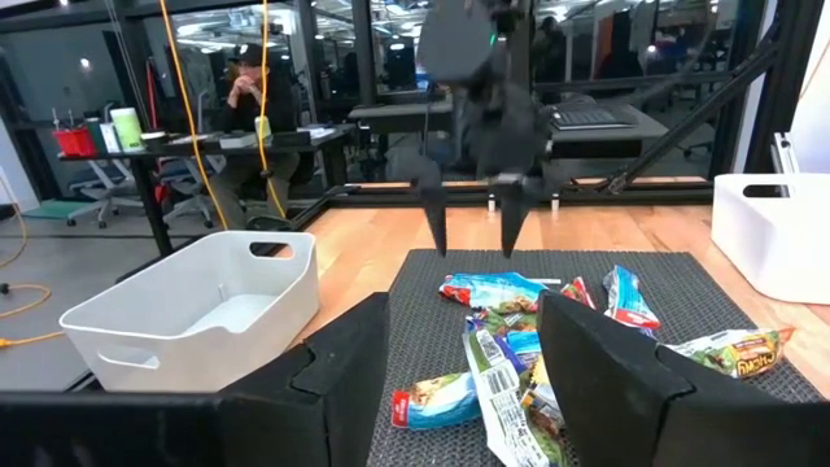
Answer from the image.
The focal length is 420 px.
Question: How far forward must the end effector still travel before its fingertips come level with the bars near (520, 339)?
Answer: 20.9 centimeters.

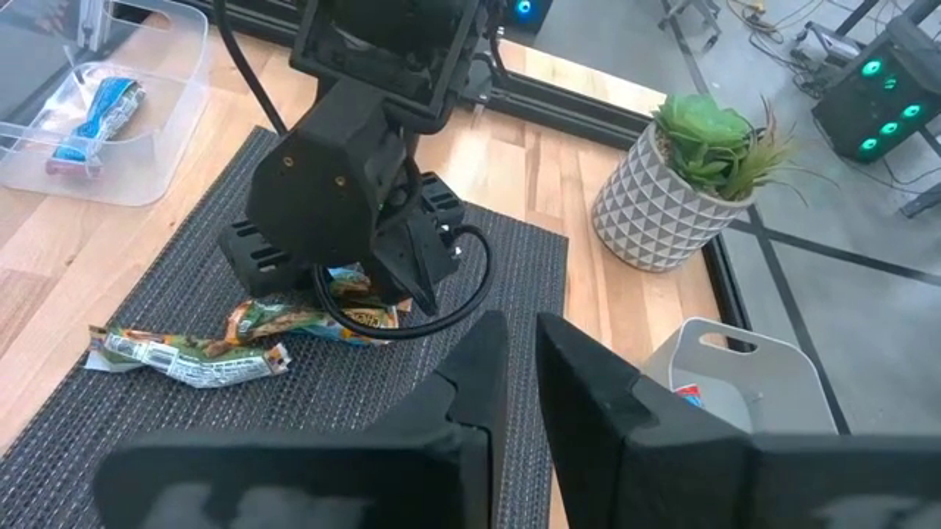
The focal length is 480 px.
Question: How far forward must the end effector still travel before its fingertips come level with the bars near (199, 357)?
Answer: 20.1 centimeters.

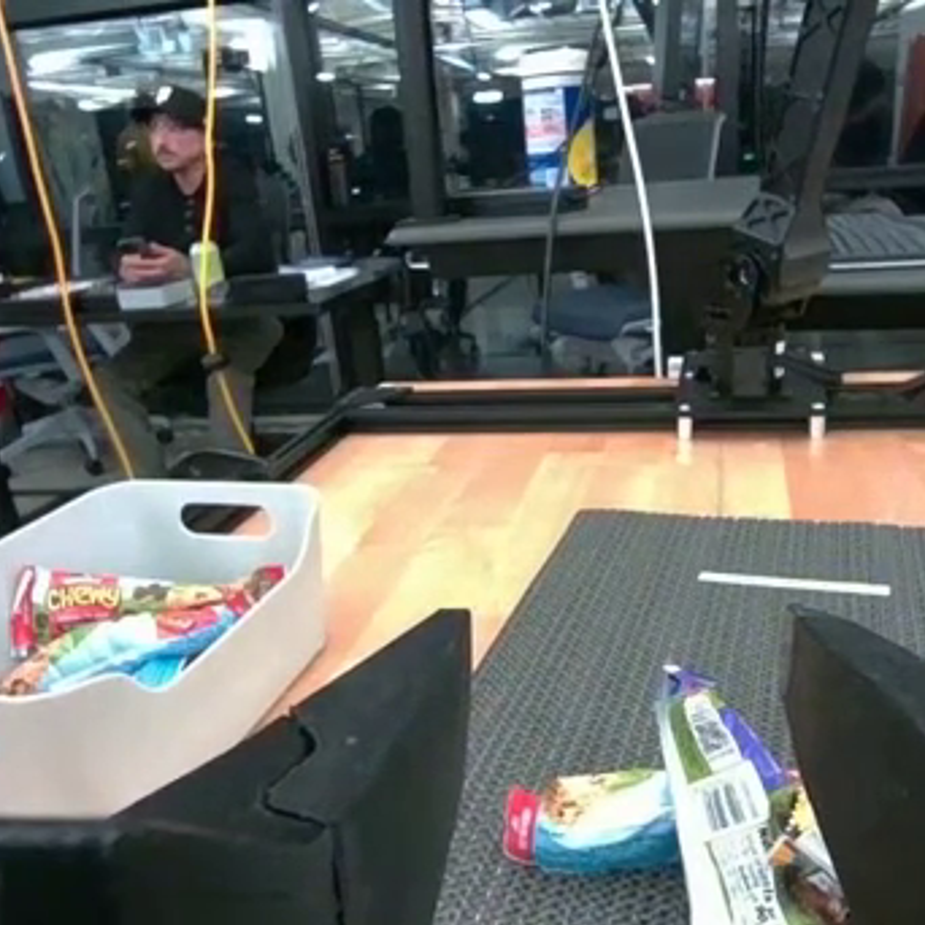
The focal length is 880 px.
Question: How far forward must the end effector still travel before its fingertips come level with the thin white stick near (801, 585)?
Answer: 35.0 centimeters.

